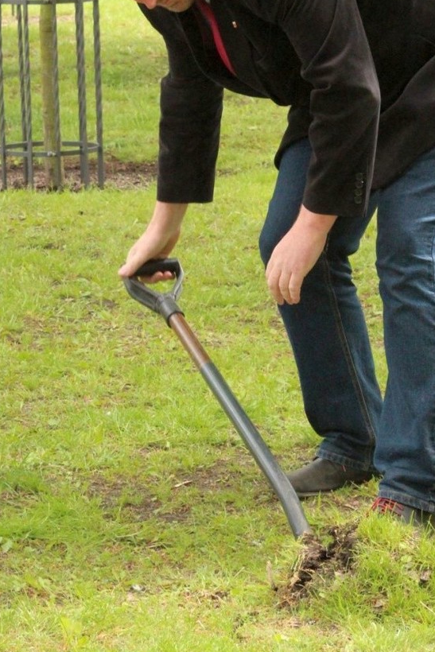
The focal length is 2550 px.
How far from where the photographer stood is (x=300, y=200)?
6.28m

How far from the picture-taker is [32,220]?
11.7m

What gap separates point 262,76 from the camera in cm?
587

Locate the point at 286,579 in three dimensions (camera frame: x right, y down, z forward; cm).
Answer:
(16, 58, 587)

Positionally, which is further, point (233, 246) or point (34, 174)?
point (34, 174)

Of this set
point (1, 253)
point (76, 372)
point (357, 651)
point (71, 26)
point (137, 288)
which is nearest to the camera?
point (357, 651)

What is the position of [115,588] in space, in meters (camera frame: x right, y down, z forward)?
(-0.24, 0.62, 6.09)

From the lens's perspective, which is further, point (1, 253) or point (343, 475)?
point (1, 253)

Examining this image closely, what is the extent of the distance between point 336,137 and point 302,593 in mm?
1058

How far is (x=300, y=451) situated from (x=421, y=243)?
1721 millimetres

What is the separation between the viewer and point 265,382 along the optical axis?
8343mm

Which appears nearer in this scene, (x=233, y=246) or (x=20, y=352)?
(x=20, y=352)

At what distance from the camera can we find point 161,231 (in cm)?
674

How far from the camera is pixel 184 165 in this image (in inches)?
264

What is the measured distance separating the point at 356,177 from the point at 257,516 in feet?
4.71

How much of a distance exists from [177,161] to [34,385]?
1.92 meters

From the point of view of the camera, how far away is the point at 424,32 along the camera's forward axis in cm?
589

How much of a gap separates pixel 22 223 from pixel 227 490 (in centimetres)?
468

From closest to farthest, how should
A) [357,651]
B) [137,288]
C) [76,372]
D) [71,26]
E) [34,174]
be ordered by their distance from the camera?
[357,651]
[137,288]
[76,372]
[34,174]
[71,26]

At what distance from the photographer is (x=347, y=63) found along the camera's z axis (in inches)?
211

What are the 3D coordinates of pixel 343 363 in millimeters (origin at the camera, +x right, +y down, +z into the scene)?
(330, 99, 6710)

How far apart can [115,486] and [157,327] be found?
2273 mm

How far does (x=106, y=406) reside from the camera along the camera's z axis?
813cm
